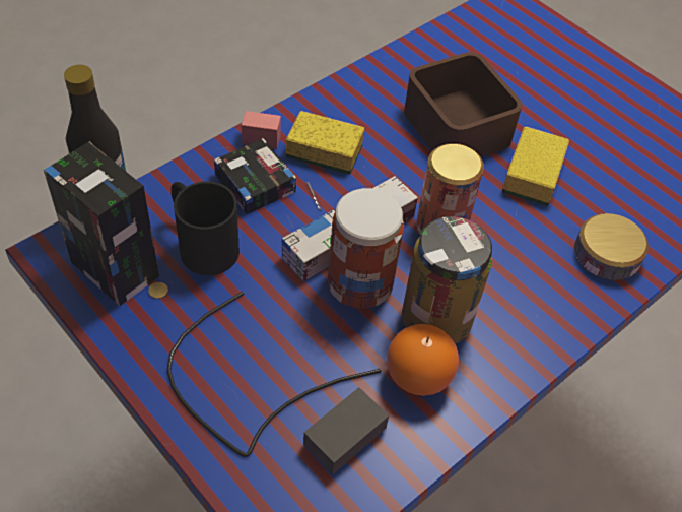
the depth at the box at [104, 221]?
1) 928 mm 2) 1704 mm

1)

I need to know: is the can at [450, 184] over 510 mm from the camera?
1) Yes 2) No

1)

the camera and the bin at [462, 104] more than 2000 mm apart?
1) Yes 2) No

2)

